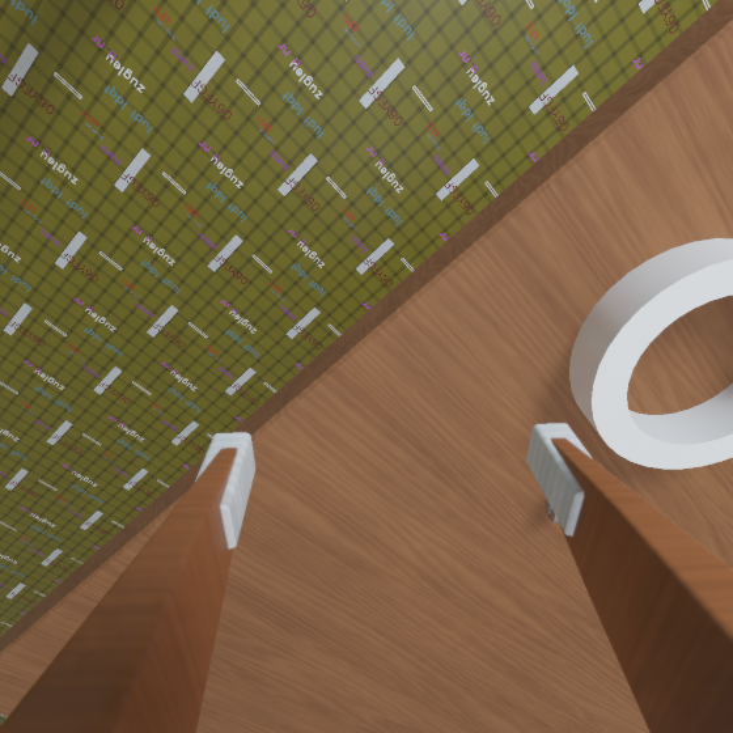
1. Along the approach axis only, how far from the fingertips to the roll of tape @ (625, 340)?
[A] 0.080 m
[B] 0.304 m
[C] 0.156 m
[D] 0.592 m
A
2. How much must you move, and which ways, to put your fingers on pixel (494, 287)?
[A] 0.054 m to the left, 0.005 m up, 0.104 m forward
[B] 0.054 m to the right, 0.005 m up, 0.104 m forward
B
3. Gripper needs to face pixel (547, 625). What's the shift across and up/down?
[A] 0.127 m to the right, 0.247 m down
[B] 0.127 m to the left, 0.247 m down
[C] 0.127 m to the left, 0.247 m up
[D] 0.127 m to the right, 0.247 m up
A
